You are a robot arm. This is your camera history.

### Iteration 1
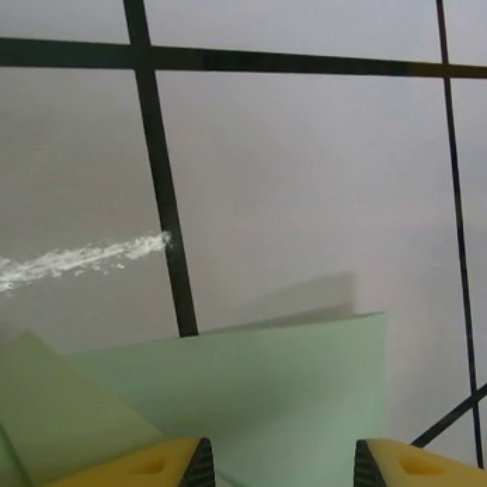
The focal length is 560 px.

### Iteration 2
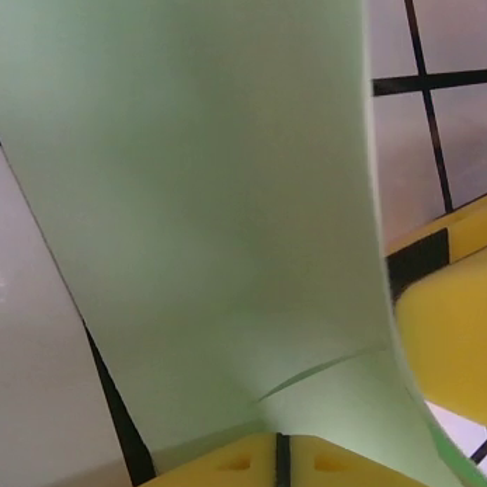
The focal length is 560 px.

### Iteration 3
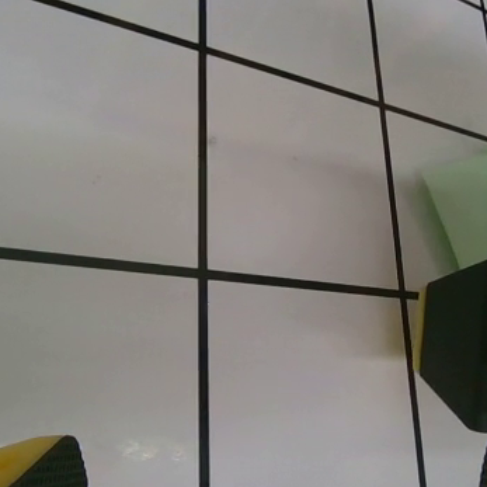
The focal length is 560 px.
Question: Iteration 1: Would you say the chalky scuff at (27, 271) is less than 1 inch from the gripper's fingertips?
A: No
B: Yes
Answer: A

